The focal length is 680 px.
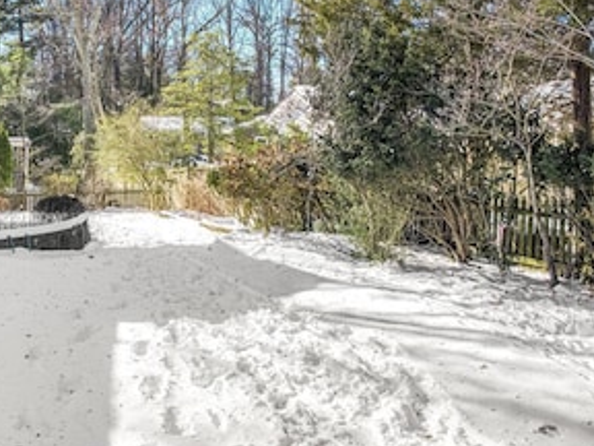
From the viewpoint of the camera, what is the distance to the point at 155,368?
4.65 m

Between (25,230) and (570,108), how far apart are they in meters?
9.22

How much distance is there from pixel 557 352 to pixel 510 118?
4155mm

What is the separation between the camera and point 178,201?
1816 cm

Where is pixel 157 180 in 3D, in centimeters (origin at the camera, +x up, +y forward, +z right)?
(126, 1975, -418)

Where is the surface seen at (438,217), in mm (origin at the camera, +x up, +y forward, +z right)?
(71, 9839, 1859)

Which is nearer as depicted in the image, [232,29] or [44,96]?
[44,96]

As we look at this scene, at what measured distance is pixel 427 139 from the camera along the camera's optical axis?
933 cm

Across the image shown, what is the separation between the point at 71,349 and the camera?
4925 mm

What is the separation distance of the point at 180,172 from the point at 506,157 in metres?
11.5

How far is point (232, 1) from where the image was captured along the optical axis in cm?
3715

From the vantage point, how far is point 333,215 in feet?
40.4

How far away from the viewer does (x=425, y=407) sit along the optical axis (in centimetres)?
432

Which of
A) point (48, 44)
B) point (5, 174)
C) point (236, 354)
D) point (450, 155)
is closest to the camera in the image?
point (236, 354)

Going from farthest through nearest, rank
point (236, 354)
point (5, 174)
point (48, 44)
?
point (48, 44) → point (5, 174) → point (236, 354)

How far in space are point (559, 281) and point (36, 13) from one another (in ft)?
95.6

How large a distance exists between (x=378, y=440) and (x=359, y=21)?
25.6 feet

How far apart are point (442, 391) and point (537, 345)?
1405mm

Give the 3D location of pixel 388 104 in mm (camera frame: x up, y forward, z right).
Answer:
(1619, 9642, 1183)

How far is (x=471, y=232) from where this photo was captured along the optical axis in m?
9.78

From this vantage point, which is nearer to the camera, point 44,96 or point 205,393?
point 205,393

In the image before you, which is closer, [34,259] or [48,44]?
[34,259]

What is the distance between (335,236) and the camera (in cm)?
1208
